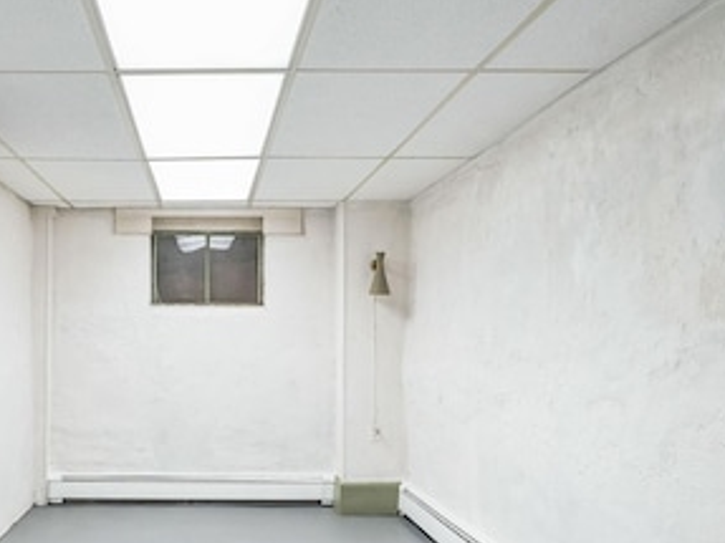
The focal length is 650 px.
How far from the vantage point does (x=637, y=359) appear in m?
2.84

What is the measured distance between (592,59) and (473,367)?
2.07 meters

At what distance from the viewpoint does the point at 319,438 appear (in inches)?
225

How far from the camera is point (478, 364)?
4365mm

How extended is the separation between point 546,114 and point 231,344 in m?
3.16

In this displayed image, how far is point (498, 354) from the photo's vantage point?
161 inches

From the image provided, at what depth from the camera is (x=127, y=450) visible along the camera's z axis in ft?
17.3

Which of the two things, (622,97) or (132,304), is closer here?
(622,97)

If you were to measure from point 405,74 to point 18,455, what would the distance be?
398cm

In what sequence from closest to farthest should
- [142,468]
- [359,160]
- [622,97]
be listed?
[622,97] → [359,160] → [142,468]

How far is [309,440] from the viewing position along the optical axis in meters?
5.68

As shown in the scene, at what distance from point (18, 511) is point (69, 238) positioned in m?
2.37

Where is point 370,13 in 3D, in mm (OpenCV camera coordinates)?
(-17, -828, 2329)

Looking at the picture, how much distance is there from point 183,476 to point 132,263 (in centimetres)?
194

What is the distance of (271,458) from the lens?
5.58m

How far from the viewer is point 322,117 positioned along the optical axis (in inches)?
132

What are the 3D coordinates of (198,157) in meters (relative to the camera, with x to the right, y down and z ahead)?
(-1.03, -0.69, 3.94)

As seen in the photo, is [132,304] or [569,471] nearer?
[569,471]

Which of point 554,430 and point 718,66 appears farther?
point 554,430

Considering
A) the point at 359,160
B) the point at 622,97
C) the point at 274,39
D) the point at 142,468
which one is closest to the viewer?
the point at 274,39

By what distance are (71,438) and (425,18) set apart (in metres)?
4.47

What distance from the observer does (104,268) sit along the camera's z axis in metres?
5.37

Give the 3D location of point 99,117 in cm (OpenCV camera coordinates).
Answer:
(-129, -75, 306)
